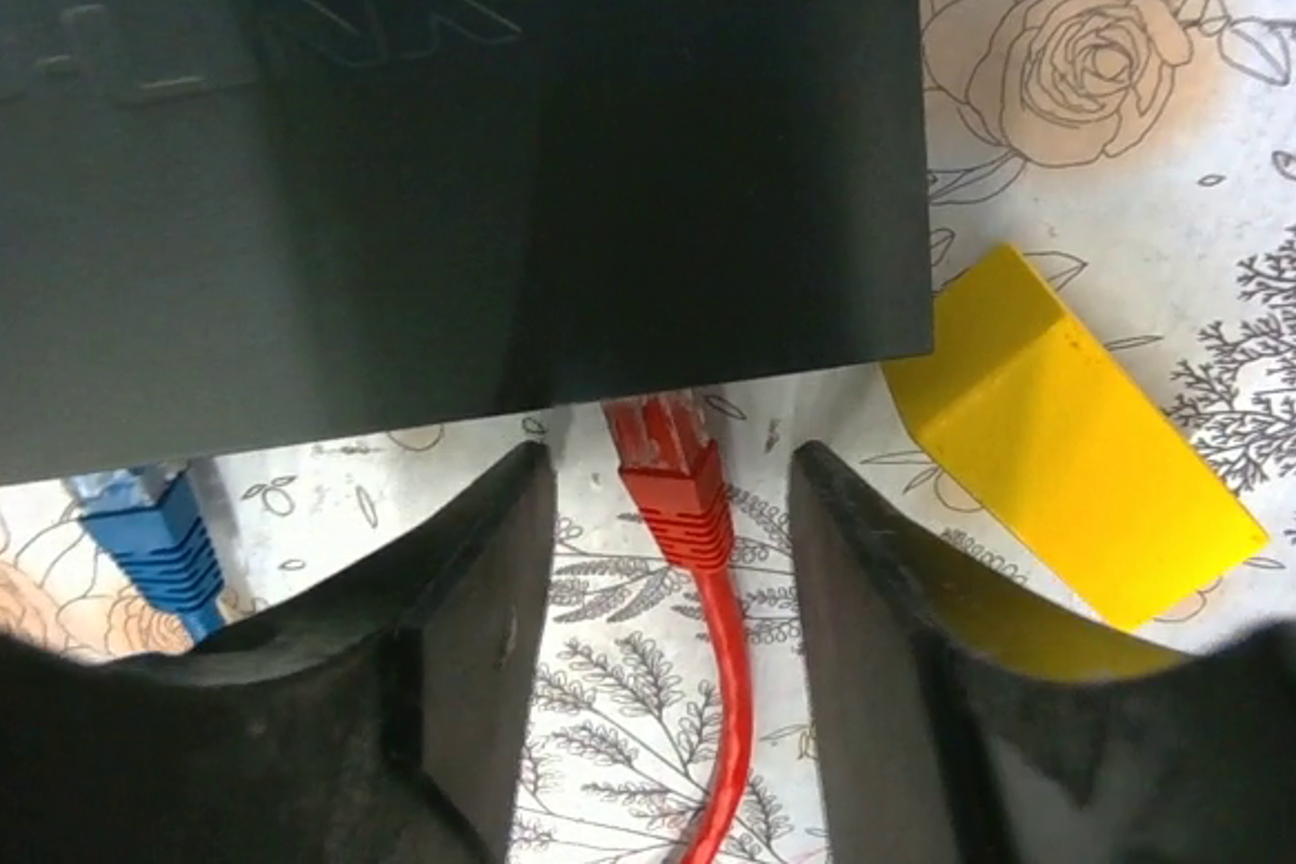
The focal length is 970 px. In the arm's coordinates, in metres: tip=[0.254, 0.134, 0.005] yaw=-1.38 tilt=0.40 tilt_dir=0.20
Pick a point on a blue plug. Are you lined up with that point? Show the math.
Blue plug: at (143, 525)
Going straight down, the gripper lands at: (668, 460)
Error right in the picture ≈ -0.076 m
Error up in the picture ≈ -0.003 m
Picture right, in the arm's axes = (cos(yaw), sin(yaw)) = (cos(-1.38), sin(-1.38)) = (0.190, -0.982)
Picture up, in the arm's axes = (-sin(yaw), cos(yaw)) = (0.982, 0.190)
Move = error right × picture right + error up × picture up = -0.076 × (0.190, -0.982) + (-0.003) × (0.982, 0.190) = (-0.017, 0.074) m
New position = tip + move = (0.254, 0.134) + (-0.017, 0.074) = (0.237, 0.208) m
Distance to move = √((-0.017)² + 0.074²) = 0.076 m
Lined up (within 0.02 m)? 0.076 ≥ 0.02, so no
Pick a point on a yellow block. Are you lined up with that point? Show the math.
Yellow block: at (1028, 414)
Going straight down, the gripper lands at: (668, 460)
Error right in the picture ≈ 0.046 m
Error up in the picture ≈ 0.021 m
Picture right, in the arm's axes = (cos(yaw), sin(yaw)) = (cos(-1.38), sin(-1.38)) = (0.190, -0.982)
Picture up, in the arm's axes = (-sin(yaw), cos(yaw)) = (0.982, 0.190)
Move = error right × picture right + error up × picture up = 0.046 × (0.190, -0.982) + 0.021 × (0.982, 0.190) = (0.029, -0.041) m
New position = tip + move = (0.254, 0.134) + (0.029, -0.041) = (0.283, 0.093) m
Distance to move = √(0.029² + (-0.041)²) = 0.050 m
Lined up (within 0.02 m)? 0.050 ≥ 0.02, so no
